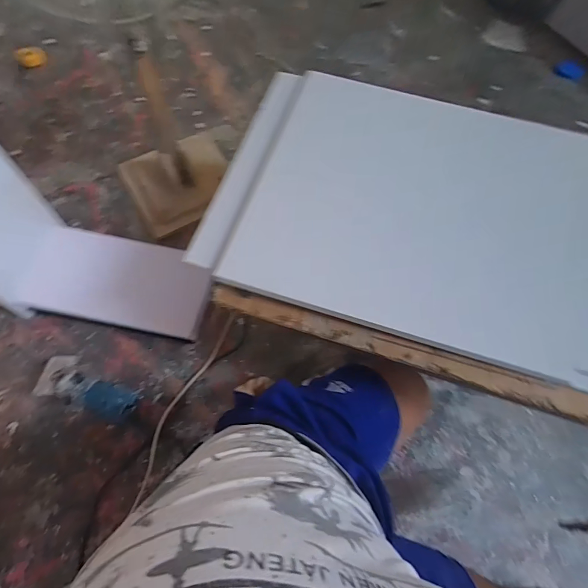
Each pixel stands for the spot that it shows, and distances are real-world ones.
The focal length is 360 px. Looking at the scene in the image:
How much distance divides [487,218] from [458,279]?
0.14 metres

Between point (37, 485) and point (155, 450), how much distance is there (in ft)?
0.91

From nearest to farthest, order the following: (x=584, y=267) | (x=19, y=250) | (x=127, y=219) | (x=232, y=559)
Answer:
(x=232, y=559)
(x=584, y=267)
(x=19, y=250)
(x=127, y=219)

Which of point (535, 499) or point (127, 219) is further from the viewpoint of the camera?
point (127, 219)

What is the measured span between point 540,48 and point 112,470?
80.99 inches

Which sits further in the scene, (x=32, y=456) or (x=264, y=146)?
(x=32, y=456)

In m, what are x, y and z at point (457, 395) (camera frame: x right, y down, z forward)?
(0.405, 0.251, 0.900)

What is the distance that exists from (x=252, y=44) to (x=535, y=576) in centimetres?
189.4

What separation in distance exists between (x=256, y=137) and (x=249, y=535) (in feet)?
2.16

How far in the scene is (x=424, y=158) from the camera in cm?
72.8

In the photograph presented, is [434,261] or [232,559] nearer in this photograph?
[232,559]

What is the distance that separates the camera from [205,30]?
155.0cm

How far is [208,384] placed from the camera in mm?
928

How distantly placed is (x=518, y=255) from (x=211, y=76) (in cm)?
131.2

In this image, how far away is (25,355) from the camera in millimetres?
979

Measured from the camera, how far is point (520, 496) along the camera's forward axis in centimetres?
81.2

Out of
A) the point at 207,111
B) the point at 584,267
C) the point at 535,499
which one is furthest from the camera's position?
the point at 207,111

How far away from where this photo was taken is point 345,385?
661 millimetres

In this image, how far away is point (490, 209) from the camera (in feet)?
2.19

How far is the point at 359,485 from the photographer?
50.7 centimetres

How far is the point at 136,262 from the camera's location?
107.2cm

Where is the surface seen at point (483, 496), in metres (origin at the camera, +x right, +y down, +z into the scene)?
(0.422, 0.451, 0.809)

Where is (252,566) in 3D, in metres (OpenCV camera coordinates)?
(-0.021, 0.137, 0.183)
